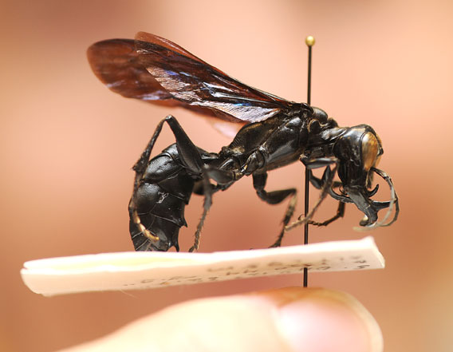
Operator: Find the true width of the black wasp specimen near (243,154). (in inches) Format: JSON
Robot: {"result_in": 0.8}
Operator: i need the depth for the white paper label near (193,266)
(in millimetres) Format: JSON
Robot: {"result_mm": 74}
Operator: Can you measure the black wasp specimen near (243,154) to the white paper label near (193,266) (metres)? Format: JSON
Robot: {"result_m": 0.022}
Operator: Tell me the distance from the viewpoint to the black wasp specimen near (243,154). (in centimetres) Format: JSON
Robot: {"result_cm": 9.3}
